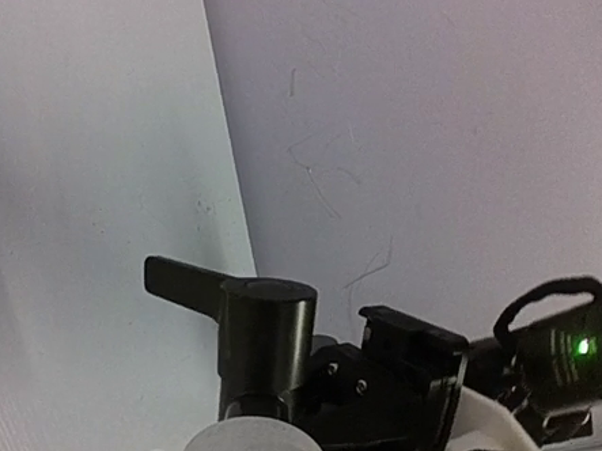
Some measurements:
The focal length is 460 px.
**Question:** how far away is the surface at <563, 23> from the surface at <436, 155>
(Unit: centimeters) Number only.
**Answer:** 30.0

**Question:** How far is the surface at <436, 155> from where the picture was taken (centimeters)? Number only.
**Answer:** 68.9

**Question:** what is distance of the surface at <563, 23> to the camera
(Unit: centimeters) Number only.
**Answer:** 59.5

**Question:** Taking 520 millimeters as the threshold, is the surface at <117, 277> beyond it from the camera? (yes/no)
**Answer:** no

